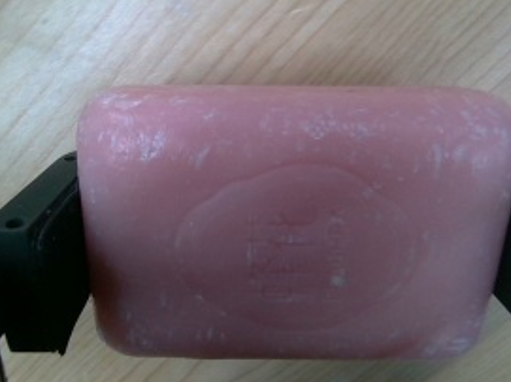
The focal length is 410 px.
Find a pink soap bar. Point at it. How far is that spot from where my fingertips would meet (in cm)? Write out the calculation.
Where the fingertips would meet: at (276, 169), depth ≈ 11.2 cm
Pink soap bar: at (296, 206), depth ≈ 6.3 cm
Ahead = object depth - fingertip depth = 6.3 - 11.2 = -4.9 cm
Right of the fingertips ≈ -0.1 cm
Down from the fingertips ≈ 0.5 cm
Distance = √(ahead² + right² + down²) = √((-4.9)² + (-0.1)² + 0.5²) = 4.9 cm
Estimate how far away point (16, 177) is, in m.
0.108
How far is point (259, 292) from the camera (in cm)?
6.8
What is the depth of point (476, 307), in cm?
6.9
